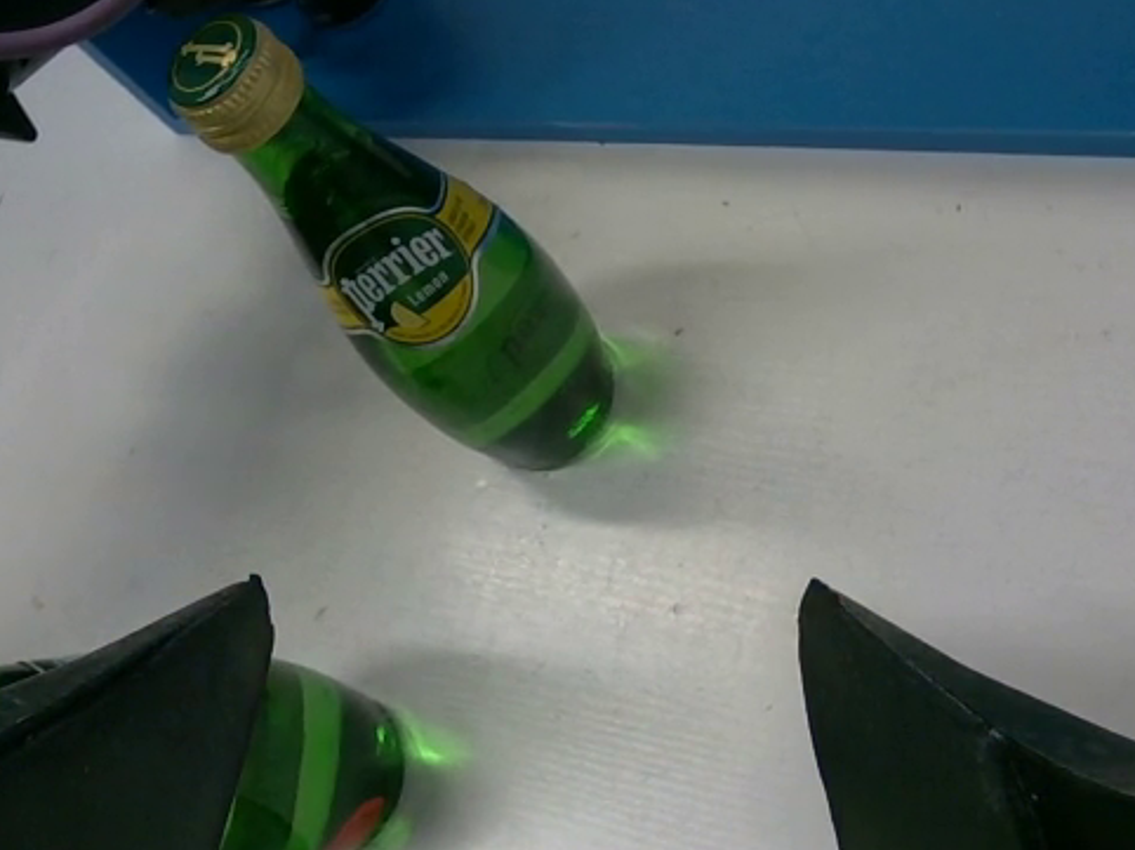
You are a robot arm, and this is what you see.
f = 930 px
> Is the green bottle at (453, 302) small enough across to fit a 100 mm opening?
yes
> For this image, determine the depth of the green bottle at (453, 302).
256 mm
